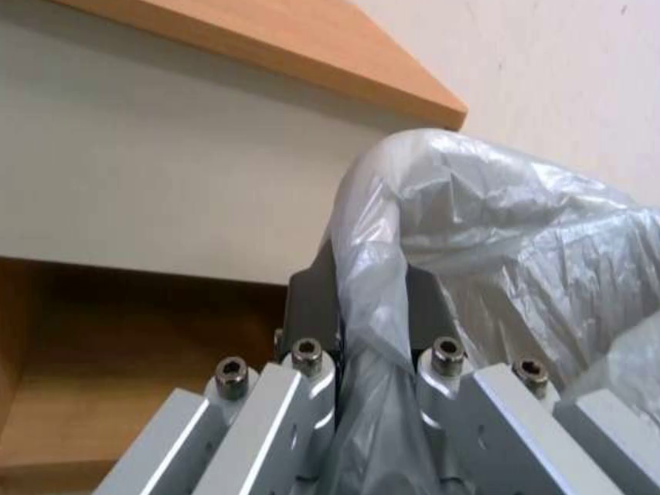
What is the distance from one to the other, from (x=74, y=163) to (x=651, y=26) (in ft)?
3.431

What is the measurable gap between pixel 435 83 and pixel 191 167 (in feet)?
0.733

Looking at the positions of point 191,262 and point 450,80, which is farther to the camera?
point 450,80

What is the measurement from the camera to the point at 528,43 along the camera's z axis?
73.0 cm

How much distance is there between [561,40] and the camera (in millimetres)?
749

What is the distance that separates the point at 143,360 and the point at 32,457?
14.3 cm

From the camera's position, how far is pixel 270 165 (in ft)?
0.972

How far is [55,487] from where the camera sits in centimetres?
41.2

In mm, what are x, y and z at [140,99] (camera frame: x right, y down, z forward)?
(-126, -74, 248)

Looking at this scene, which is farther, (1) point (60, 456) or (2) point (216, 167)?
(1) point (60, 456)

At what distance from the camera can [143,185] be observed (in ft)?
0.908

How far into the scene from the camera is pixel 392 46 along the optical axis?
421mm

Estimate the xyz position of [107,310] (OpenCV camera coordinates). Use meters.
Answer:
(-0.320, 0.068, 0.530)

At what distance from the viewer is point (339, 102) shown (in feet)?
0.931

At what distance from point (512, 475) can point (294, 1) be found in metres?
0.406

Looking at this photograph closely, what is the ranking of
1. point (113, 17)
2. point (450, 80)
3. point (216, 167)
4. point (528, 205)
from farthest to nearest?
point (450, 80) > point (216, 167) > point (113, 17) > point (528, 205)

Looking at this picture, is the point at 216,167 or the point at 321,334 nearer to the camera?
the point at 321,334

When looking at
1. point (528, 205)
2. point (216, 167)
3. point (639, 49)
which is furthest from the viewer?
point (639, 49)

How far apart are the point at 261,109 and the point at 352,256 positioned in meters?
0.188

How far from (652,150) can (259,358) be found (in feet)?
3.445

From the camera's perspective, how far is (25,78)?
224 millimetres

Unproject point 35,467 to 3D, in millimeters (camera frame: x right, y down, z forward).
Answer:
(-311, 174, 382)

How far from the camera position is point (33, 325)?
455mm
